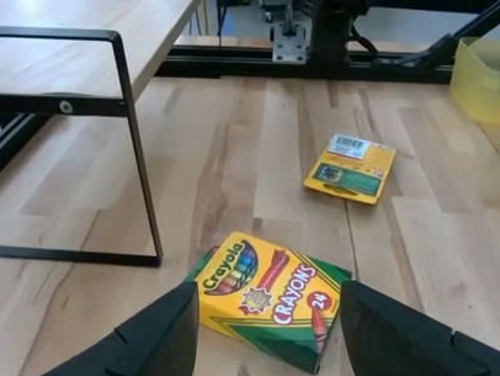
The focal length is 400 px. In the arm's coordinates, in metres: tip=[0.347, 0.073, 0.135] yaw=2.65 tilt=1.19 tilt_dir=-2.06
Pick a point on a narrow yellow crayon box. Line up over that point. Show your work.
Narrow yellow crayon box: at (350, 171)
Going straight down, the gripper lands: below the image
Gap right in the image ≈ 0.103 m
Gap up in the image ≈ 0.263 m
Image right, in the arm's axes = (cos(yaw), sin(yaw)) = (cos(2.65), sin(2.65)) = (-0.882, 0.472)
Image up, in the arm's axes = (-sin(yaw), cos(yaw)) = (-0.472, -0.882)
Move = gap right × image right + gap up × image up = 0.103 × (-0.882, 0.472) + 0.263 × (-0.472, -0.882) = (-0.215, -0.183) m
Target = tip + move = (0.347, 0.073) + (-0.215, -0.183) = (0.132, -0.110) m
Length of the move = √((-0.215)² + (-0.183)²) = 0.282 m
Lined up before moving (within 0.02 m)? 0.282 ≥ 0.02, so no
